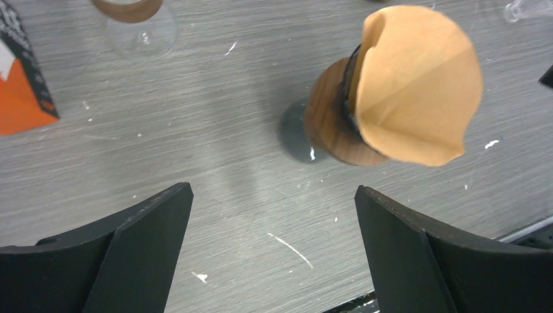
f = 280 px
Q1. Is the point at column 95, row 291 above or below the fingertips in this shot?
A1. below

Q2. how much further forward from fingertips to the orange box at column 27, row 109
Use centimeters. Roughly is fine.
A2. 12 centimeters

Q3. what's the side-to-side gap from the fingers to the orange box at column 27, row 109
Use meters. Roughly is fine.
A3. 0.23 meters left

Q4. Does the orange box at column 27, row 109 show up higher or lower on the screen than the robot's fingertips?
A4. higher

